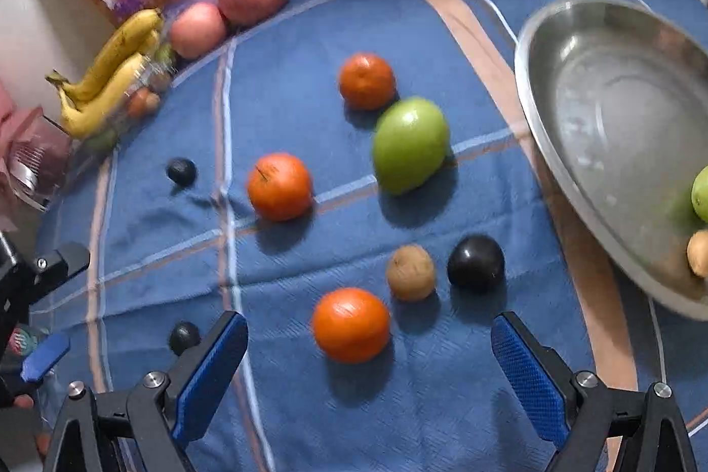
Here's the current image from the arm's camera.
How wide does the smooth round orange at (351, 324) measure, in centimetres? About 3.6cm.
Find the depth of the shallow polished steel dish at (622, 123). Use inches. Estimated at 5.6in.
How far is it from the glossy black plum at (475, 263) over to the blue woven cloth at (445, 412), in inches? I'd say 3.0in.
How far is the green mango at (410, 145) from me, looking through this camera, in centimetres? Roughly 14.7cm.
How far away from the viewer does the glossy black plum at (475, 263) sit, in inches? Approximately 5.2in.
